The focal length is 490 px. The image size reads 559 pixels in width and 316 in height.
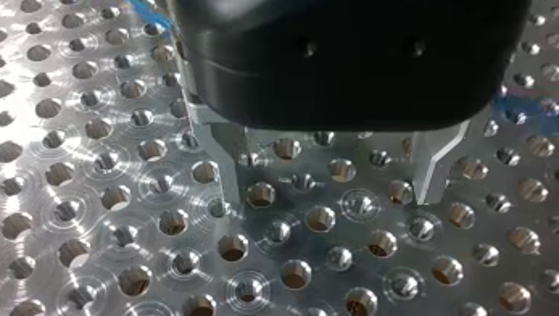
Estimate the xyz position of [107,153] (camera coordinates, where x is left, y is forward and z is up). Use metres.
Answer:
(0.057, 0.164, 0.001)

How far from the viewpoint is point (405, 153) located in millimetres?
168

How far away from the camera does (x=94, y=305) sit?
135 millimetres

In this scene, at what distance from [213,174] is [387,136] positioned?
2.44 inches

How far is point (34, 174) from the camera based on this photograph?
0.158 m

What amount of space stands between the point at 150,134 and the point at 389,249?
88mm

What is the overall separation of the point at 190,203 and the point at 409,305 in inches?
2.84

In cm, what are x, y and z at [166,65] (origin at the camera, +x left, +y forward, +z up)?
(4.2, 18.7, 3.5)

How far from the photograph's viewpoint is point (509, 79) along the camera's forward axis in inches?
7.46

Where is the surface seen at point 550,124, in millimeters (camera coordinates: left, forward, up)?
(-99, 178, 12)

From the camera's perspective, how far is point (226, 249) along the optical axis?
0.151 m

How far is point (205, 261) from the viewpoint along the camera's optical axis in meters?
0.143

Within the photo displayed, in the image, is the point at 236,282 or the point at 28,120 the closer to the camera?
the point at 236,282

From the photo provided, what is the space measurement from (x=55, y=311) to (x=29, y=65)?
3.77 inches

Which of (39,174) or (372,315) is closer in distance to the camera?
(372,315)

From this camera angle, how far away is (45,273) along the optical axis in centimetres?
14.0

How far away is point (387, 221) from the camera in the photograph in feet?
0.501

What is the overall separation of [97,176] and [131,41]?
62mm

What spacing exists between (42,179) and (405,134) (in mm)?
121

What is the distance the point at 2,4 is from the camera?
20.2cm
